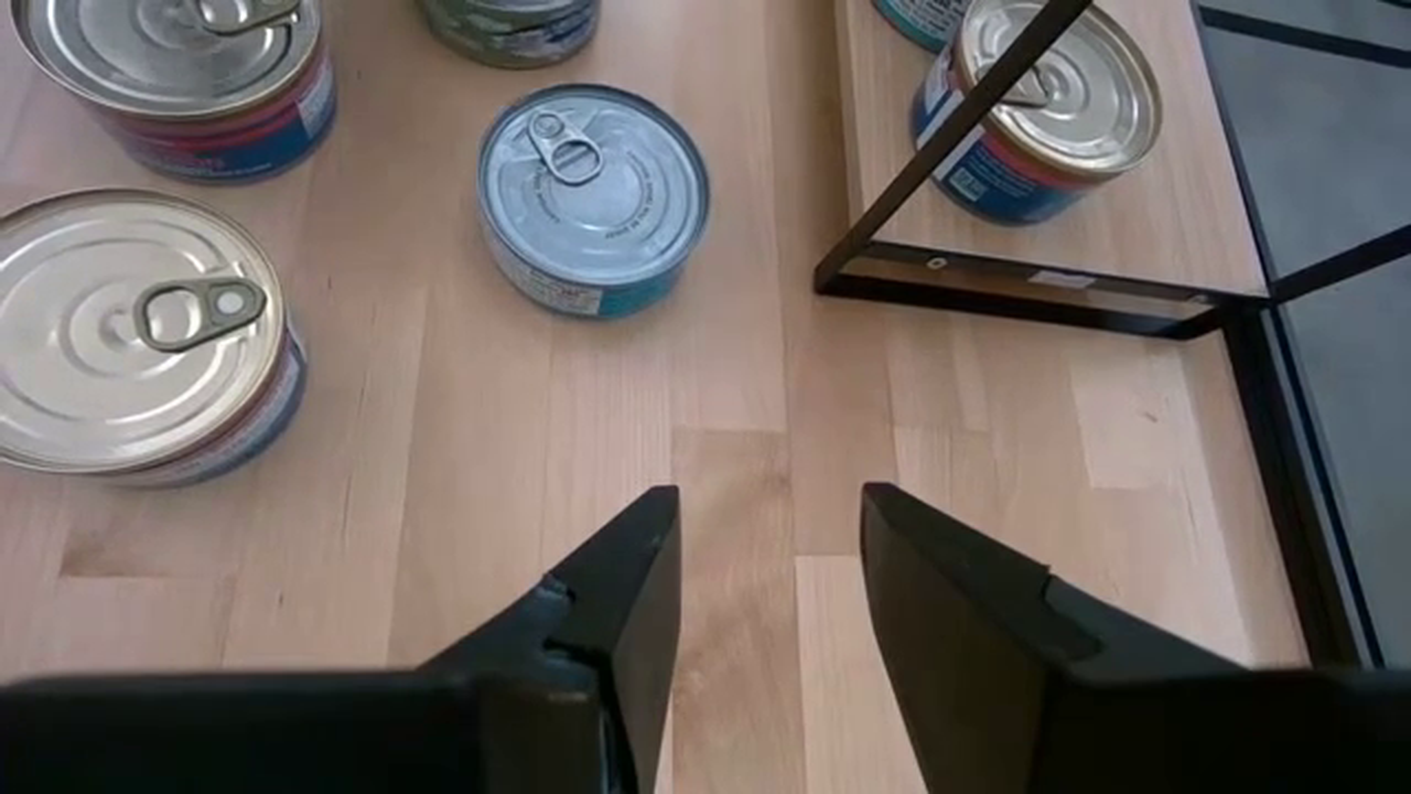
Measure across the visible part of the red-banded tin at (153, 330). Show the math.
True size ≈ 8.7 cm
Opposite edges: (153, 195), (153, 486)
Apparent size = 486 - 195 = 291 px
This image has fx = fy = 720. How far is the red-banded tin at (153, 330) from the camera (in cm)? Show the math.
Depth = focal length × true size / apparent size = 720 × 8.7 / 291 = 21.5 cm
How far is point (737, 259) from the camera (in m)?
0.31
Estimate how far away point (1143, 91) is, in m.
0.27
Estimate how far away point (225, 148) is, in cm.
24.3
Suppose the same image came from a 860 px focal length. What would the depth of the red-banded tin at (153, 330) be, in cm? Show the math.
Depth = focal length × true size / apparent size = 860 × 8.7 / 291 = 25.7 cm
